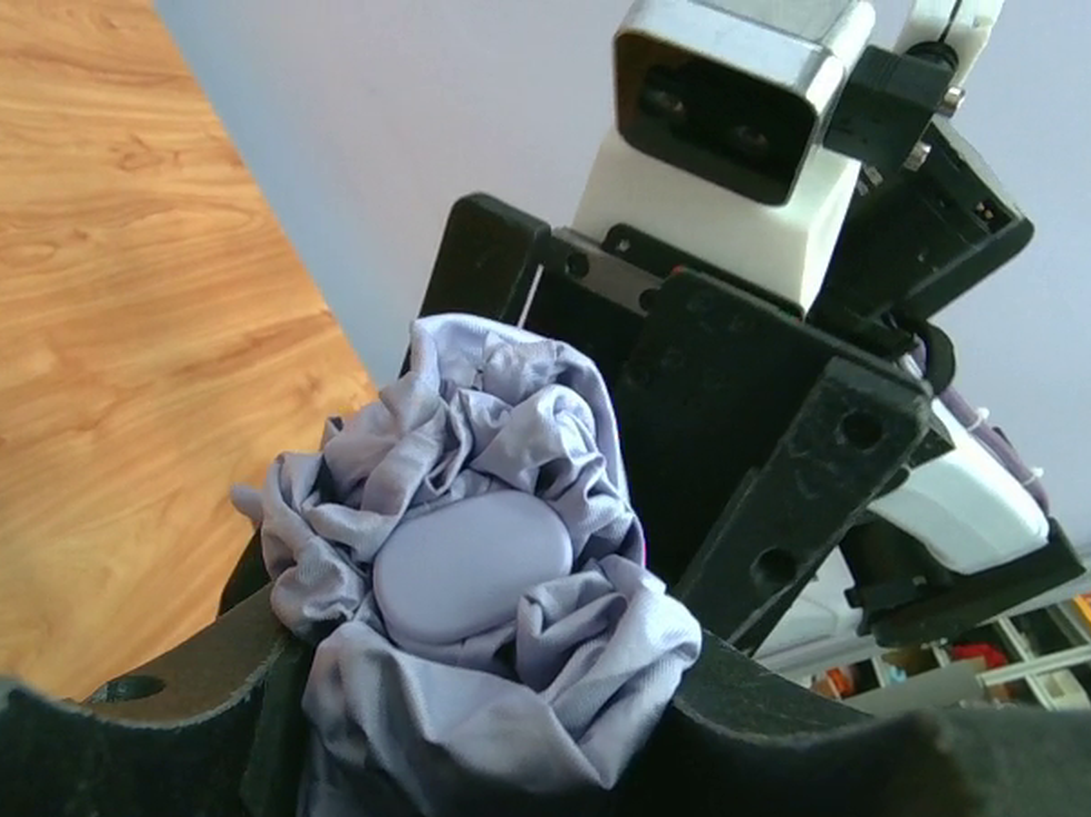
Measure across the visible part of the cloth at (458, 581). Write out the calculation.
Physical size: about 4.7 cm
Edges: (277, 615), (644, 548)
Size in the image = sqrt((644 - 277)^2 + (615 - 548)^2) = 373 px
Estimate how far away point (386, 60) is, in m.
0.745
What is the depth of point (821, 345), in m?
0.161
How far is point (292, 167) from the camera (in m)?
0.802
